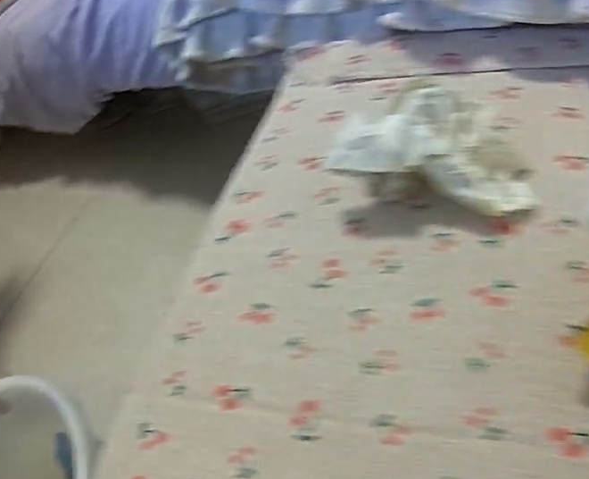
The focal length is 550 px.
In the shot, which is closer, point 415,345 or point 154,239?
point 415,345

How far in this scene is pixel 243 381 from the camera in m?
0.25

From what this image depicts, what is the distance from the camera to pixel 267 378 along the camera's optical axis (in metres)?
0.25

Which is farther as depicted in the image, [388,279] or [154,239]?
[154,239]

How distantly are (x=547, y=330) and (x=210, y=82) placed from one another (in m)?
0.50

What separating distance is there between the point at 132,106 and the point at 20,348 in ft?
2.08

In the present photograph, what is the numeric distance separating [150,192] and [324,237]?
0.78 m

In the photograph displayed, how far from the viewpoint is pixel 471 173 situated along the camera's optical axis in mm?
249

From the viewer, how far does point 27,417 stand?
0.35m

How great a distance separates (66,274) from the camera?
3.138 ft

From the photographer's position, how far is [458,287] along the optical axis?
24.2cm

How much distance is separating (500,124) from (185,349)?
0.22 metres

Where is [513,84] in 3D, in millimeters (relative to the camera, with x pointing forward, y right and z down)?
(330, 136, -108)

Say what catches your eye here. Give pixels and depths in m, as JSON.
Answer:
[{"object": "crumpled paper wad", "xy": [432, 141], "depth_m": 0.256}]

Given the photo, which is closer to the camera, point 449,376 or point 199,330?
point 449,376

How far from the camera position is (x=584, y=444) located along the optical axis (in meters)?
0.17

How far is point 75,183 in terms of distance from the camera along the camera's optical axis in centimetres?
118.6

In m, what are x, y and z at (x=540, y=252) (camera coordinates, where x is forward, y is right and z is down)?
(0.239, 0.113, 0.002)
